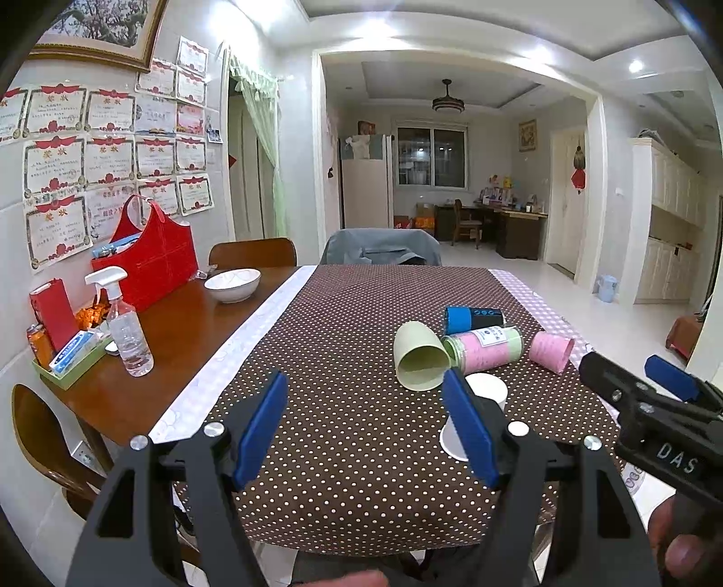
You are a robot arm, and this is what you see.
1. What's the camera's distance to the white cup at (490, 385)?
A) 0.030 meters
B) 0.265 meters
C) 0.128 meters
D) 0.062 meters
B) 0.265 meters
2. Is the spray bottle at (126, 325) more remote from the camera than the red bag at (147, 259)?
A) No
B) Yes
A) No
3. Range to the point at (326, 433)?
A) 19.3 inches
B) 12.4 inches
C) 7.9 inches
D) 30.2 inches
B) 12.4 inches
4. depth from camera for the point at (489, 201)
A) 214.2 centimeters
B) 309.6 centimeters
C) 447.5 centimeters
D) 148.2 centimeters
C) 447.5 centimeters
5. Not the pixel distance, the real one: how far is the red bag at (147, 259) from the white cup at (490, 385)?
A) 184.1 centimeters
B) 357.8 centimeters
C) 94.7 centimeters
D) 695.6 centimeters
C) 94.7 centimeters
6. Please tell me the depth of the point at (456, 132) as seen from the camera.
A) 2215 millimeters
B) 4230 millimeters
B) 4230 millimeters
